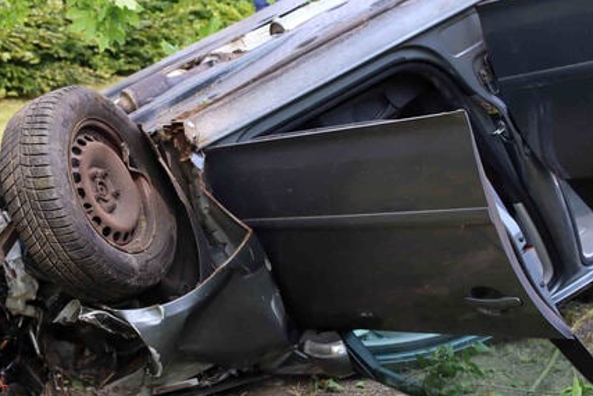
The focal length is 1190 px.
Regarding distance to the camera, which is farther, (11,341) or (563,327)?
(11,341)

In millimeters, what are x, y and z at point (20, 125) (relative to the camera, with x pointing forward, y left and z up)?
(3943, 925, 242)

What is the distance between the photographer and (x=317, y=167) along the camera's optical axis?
374 cm

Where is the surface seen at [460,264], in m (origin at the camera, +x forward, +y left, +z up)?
(3.57, -0.49, -0.20)

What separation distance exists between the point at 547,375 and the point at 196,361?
1.27m

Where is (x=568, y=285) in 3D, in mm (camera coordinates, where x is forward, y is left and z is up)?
(4458, -1010, -324)

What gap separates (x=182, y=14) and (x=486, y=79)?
10198 mm

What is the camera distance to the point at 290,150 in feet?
12.5

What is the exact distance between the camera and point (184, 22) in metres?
14.1

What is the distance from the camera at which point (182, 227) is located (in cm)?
438

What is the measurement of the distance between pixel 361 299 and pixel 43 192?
3.64ft

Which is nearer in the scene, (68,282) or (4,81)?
(68,282)

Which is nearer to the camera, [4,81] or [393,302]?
[393,302]

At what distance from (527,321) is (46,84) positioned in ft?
33.4

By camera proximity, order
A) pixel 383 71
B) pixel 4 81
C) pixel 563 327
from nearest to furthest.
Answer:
1. pixel 563 327
2. pixel 383 71
3. pixel 4 81

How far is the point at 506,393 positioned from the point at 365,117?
1.12m

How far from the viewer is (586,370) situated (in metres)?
3.73

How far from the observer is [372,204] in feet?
12.0

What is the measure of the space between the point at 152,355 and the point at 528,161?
4.92ft

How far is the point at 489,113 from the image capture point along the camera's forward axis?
4.21 metres

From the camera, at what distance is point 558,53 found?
3.95 meters

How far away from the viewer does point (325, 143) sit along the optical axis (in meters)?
3.68

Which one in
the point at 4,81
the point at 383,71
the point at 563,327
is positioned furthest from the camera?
the point at 4,81
